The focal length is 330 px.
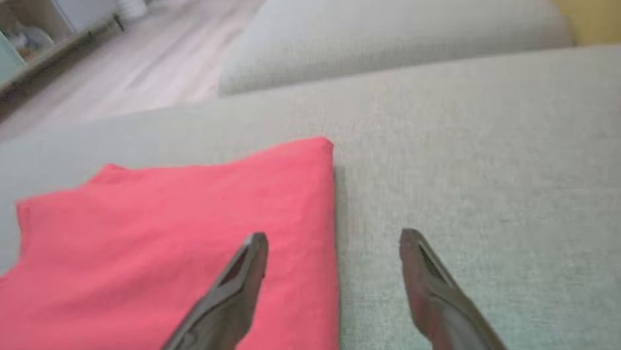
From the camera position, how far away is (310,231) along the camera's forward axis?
154 mm

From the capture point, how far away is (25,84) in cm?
232.0

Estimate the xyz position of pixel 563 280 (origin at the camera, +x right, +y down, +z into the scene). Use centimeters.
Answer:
(11.1, 4.6, 13.1)

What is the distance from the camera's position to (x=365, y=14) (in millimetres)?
533

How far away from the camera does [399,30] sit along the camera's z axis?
1.585 ft

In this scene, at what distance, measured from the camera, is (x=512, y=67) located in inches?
11.19

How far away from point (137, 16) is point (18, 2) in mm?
910

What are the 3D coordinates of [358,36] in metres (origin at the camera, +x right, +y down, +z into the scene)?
(0.071, -0.202, 0.502)

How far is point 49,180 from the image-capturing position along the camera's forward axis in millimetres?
326

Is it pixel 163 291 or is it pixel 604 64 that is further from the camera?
pixel 604 64

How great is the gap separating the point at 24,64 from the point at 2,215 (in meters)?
2.269

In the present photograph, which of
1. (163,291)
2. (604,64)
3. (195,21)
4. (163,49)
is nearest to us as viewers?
(163,291)

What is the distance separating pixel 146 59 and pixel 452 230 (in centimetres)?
224.8

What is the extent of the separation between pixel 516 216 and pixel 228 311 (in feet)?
0.498

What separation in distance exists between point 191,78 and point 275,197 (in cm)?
159.1

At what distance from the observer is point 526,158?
0.618ft

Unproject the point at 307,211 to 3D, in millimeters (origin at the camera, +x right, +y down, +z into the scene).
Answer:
(-1, 18, 163)

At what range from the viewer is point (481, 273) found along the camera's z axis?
0.466 feet

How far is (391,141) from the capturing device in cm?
23.1

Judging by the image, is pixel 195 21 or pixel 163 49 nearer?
pixel 163 49

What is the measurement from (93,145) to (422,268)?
0.393 m

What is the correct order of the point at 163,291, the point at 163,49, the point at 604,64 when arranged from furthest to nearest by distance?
the point at 163,49, the point at 604,64, the point at 163,291

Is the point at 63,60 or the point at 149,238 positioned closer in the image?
the point at 149,238
